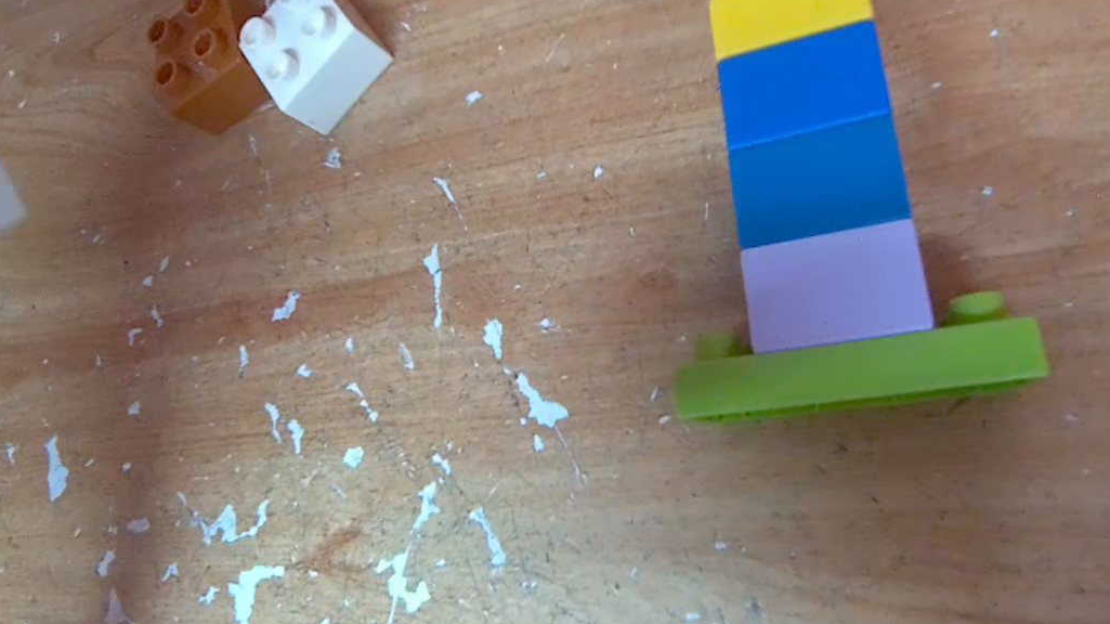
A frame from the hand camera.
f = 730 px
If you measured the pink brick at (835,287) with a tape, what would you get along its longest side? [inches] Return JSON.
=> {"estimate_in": 1.2}
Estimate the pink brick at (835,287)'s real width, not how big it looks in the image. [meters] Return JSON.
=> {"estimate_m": 0.019}
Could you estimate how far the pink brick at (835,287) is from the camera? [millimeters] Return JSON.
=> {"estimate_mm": 135}
